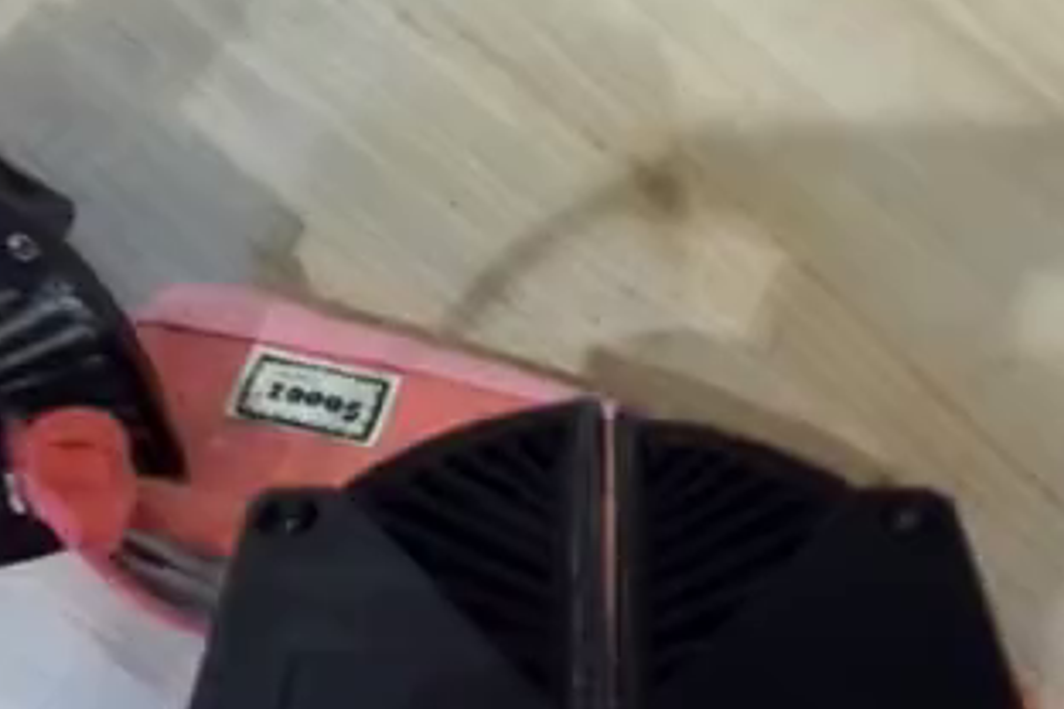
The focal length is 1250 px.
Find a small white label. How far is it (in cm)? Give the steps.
Position in the image: (312, 397)
Edge pixels: (240, 378), (389, 412)
Apparent size = √((389 − 240)² + (412 − 378)²) = 153 px
True size ≈ 3.6 cm
Depth = focal length × true size ÷ apparent size = 1250 × 3.6 ÷ 153 = 29.4 cm
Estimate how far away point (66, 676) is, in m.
0.348
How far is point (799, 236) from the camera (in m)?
0.320
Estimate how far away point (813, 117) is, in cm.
31.7
